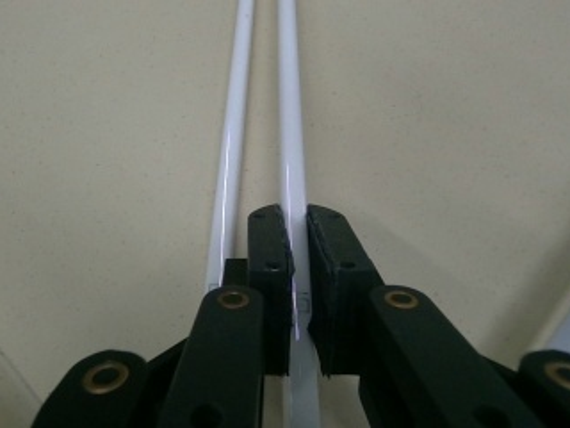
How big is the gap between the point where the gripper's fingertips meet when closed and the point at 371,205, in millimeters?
28

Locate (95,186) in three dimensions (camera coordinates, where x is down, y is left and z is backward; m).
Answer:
(-0.009, 0.062, -0.122)

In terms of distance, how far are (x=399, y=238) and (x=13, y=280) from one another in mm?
118

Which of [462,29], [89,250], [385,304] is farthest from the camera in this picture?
[462,29]

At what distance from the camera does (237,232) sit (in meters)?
0.10

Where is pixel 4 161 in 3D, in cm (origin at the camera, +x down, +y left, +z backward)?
(-1.8, 9.5, -12.5)

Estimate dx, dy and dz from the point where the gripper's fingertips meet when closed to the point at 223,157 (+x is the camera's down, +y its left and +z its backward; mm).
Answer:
(-24, 21, -11)

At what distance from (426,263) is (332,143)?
47 mm

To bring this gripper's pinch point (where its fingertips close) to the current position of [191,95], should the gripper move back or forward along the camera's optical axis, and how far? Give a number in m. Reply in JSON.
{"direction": "forward", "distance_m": 0.020}

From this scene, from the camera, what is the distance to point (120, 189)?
0.12 metres

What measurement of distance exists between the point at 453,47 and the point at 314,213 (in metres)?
0.09

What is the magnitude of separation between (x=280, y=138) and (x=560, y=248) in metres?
0.09

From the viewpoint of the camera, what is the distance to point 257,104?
13.1 centimetres

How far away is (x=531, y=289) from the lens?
0.11 meters

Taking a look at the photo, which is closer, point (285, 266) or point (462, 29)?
point (285, 266)

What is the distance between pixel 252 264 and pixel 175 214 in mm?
52

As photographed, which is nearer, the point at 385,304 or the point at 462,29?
the point at 385,304

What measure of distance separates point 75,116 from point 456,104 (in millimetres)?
131

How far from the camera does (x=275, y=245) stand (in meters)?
0.08

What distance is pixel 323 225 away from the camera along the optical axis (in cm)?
8.9

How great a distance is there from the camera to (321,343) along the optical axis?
3.27 inches

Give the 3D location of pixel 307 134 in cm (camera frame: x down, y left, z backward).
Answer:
(-2.6, -0.7, -12.8)

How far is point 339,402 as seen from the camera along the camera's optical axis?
87mm

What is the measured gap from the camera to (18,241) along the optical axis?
116 mm

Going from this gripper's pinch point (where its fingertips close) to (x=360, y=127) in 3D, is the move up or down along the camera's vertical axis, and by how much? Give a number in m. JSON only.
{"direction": "up", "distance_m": 0.035}

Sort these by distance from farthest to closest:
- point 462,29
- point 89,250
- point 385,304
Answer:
point 462,29 > point 89,250 > point 385,304
